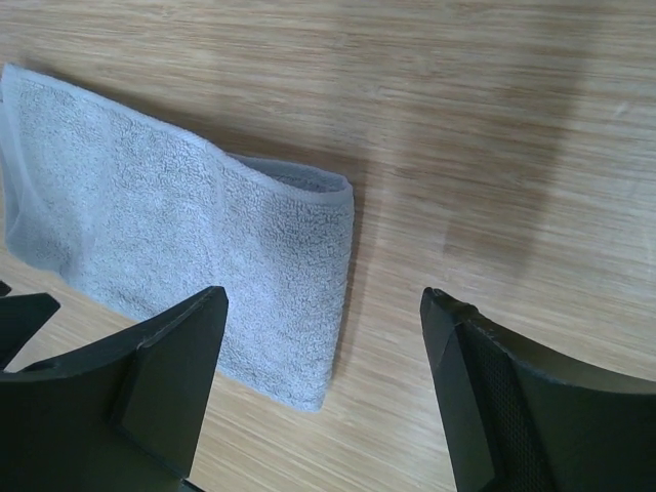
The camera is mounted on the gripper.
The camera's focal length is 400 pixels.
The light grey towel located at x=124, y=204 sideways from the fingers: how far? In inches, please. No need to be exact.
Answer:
4 left
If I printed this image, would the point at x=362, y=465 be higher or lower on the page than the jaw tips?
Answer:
lower
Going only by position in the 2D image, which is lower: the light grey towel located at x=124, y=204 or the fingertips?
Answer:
the fingertips
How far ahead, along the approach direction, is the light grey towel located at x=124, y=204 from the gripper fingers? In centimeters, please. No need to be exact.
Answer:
8
